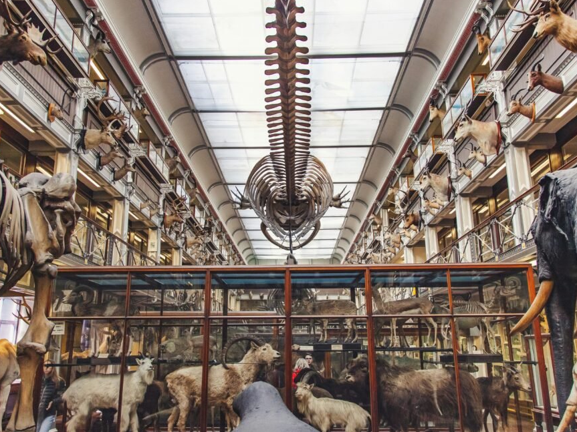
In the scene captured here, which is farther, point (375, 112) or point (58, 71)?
point (375, 112)

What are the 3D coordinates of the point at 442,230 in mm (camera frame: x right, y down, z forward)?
(5919, 540, 18810)

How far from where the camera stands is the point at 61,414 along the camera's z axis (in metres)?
5.60

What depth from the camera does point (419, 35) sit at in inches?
553

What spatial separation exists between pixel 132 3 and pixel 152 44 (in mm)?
1673

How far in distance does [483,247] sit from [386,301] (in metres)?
7.71

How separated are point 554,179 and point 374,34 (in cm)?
1323

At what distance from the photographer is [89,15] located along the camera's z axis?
11.7m

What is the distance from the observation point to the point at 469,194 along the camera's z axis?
14.2m

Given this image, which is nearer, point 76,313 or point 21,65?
point 76,313

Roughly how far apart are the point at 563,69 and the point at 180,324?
26.0ft

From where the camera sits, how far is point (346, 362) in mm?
5753

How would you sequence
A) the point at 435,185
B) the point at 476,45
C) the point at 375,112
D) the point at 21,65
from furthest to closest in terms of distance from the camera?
the point at 375,112, the point at 435,185, the point at 476,45, the point at 21,65

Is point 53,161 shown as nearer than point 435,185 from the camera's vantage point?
Yes

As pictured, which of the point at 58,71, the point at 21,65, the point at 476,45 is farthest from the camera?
the point at 476,45

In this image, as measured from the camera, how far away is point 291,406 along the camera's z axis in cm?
554

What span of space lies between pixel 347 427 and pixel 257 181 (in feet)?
18.9

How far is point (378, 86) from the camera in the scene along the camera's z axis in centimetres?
1653

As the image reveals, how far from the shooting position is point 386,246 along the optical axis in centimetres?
2396

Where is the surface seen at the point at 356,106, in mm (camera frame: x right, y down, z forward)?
(2467, -3964, 17672)

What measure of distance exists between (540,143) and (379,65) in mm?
6132

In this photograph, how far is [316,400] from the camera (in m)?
5.60

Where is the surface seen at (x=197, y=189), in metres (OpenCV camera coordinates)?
(-4.42, -1.30, 23.85)
